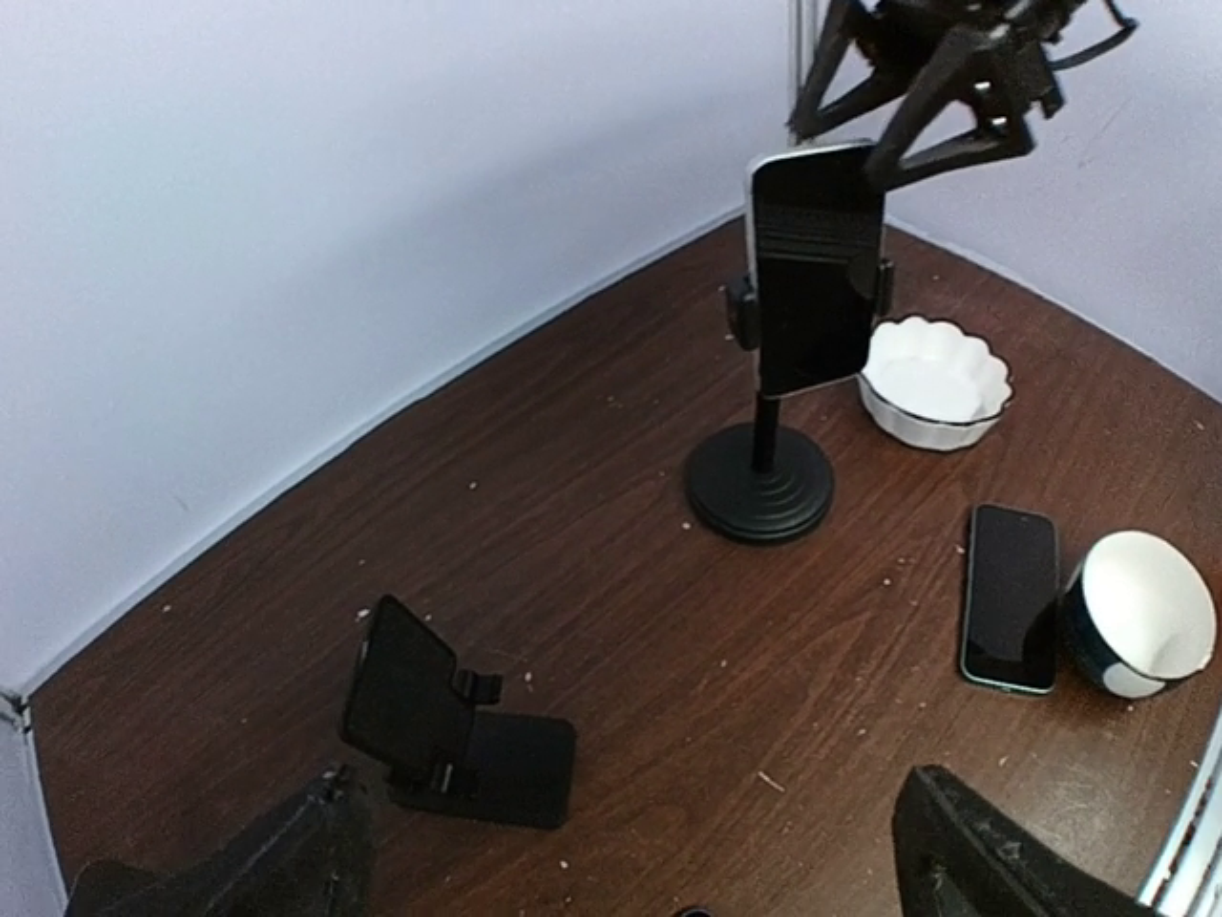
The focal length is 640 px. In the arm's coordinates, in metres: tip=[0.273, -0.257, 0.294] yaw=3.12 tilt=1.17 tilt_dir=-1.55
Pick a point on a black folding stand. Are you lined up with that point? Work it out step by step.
Black folding stand: at (449, 717)
Going straight down, the gripper lands: below the image
Offset right in the image ≈ -0.109 m
Offset up in the image ≈ 0.087 m
Image right, in the arm's axes = (cos(yaw), sin(yaw)) = (cos(3.12), sin(3.12)) = (-1.000, 0.022)
Image up, in the arm's axes = (-sin(yaw), cos(yaw)) = (-0.022, -1.000)
Move = offset right * image right + offset up * image up = -0.109 * (-1.000, 0.022) + 0.087 * (-0.022, -1.000) = (0.107, -0.089) m
New position = tip + move = (0.273, -0.257) + (0.107, -0.089) = (0.380, -0.346) m
Distance to move = sqrt(0.107^2 + (-0.089)^2) = 0.139 m
Lined up (within 0.02 m)? 0.139 >= 0.02, so no
